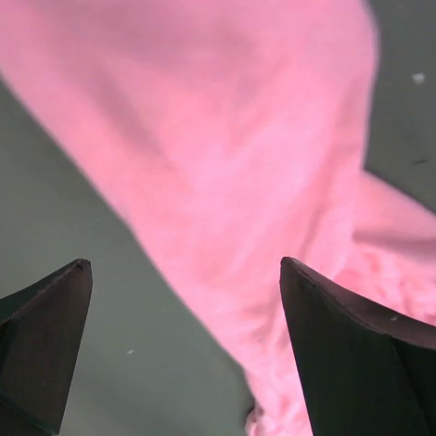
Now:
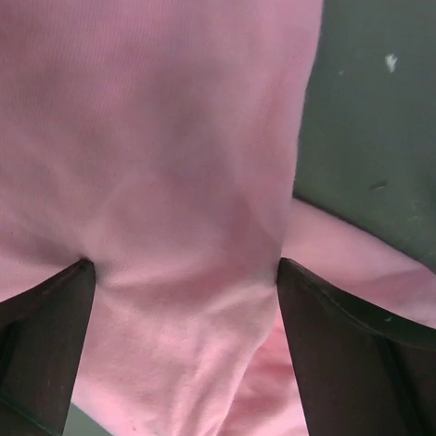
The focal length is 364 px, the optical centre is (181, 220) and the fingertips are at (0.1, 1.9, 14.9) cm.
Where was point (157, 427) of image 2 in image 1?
[262, 334]
